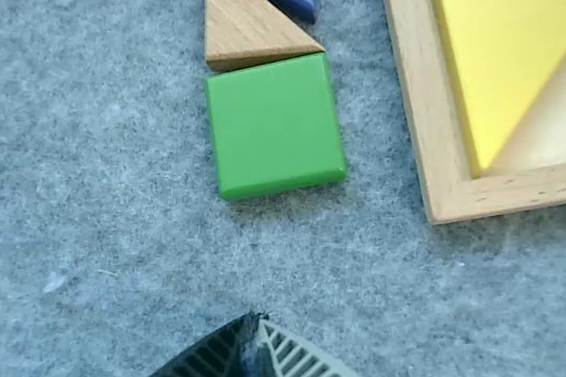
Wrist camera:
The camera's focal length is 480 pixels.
Q1. Before the grasp: does the green square located at column 275, row 126 fit within a 0.6 inches grip aperture?
(A) Yes
(B) No
A1. (B) No

